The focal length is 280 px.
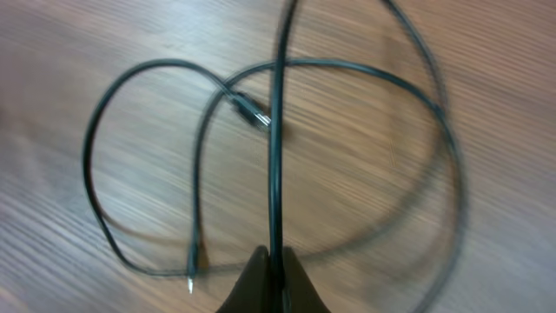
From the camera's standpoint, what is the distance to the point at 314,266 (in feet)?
0.554

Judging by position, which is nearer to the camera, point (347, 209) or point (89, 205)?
point (347, 209)

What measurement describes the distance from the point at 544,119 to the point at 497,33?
0.048 meters

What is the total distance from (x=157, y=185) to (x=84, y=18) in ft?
0.395

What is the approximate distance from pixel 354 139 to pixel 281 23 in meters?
0.077

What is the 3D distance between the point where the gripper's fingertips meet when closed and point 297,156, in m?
0.079

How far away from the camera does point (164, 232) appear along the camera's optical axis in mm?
188

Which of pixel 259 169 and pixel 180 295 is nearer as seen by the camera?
pixel 259 169

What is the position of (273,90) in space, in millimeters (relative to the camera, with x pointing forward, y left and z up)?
(148, 1, 34)

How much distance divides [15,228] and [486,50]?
1.095 feet

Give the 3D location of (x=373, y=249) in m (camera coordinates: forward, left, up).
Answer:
(0.161, -0.056, -0.054)

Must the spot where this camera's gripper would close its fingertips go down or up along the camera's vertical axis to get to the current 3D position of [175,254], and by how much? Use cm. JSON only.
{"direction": "down", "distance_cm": 3.1}

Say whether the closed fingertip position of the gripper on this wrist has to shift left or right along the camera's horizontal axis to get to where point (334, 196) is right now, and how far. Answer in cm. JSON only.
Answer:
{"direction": "right", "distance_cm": 3.4}

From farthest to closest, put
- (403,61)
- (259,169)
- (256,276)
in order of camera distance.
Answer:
1. (259,169)
2. (403,61)
3. (256,276)

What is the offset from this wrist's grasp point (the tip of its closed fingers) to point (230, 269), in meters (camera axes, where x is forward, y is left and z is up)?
(0.086, 0.029, -0.039)

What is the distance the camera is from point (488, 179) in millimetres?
145

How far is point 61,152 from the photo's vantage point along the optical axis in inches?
7.84

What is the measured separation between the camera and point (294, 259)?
8.0 cm

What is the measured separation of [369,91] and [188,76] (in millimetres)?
107

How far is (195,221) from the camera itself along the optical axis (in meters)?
0.182

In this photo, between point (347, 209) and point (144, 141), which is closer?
point (347, 209)

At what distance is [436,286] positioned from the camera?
15.5 centimetres

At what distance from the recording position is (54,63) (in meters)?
0.193

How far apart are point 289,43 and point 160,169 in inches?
4.46

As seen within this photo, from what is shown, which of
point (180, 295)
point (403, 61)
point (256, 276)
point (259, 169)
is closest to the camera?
point (256, 276)

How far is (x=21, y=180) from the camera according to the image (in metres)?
0.209

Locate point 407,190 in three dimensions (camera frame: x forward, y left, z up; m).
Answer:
(0.153, -0.072, -0.019)
